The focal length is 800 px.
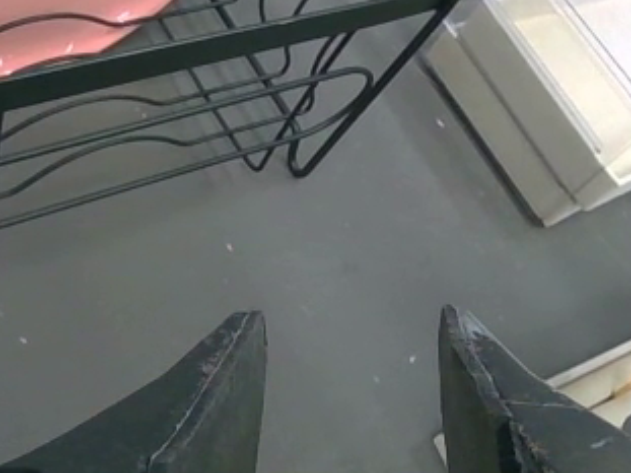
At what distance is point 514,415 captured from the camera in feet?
0.305

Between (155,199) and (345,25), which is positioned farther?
(155,199)

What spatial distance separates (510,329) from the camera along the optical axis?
0.428 meters

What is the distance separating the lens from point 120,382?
34.1cm

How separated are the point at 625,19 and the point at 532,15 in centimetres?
14.6

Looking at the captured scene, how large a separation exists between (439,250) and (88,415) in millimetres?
205

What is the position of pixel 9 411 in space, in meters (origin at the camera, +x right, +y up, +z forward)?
(-0.122, -0.069, 0.320)

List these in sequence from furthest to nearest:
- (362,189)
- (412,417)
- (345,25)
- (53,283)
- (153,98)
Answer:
(362,189) > (153,98) > (412,417) > (53,283) > (345,25)

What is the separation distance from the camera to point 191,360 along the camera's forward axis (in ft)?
0.387

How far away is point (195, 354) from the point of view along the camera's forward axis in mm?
122

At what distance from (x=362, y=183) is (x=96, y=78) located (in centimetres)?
22.9

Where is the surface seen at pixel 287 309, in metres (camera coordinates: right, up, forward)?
(-0.014, -0.035, 0.386)

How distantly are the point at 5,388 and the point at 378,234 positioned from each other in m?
0.200

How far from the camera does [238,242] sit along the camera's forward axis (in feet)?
1.295

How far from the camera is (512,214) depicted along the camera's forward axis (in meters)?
0.469

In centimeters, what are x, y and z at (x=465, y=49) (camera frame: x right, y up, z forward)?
(9.0, 11.1, 46.8)

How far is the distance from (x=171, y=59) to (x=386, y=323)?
0.204 metres

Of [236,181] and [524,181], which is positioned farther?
[524,181]

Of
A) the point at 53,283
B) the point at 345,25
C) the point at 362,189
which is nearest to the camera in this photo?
the point at 345,25

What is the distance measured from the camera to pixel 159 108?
40.9 centimetres

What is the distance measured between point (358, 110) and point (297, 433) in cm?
15.0

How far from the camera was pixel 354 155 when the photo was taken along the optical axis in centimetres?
44.8

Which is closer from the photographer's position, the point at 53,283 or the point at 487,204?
the point at 53,283
